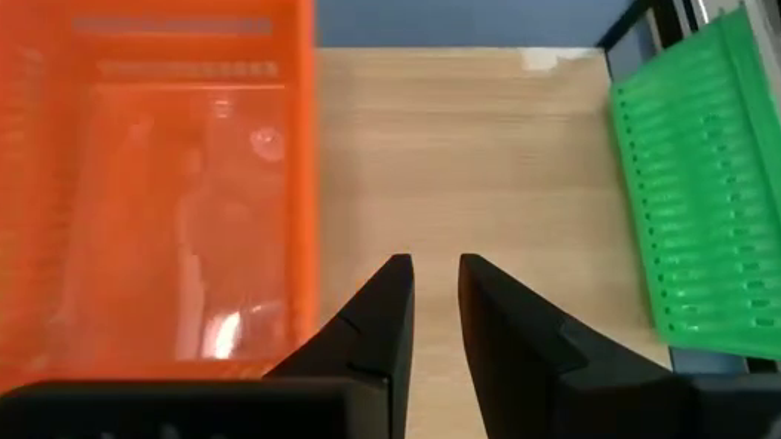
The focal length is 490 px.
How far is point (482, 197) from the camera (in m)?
0.239
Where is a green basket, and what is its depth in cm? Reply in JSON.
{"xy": [697, 104], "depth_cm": 21.5}
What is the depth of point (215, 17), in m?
0.211
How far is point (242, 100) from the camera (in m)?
0.249
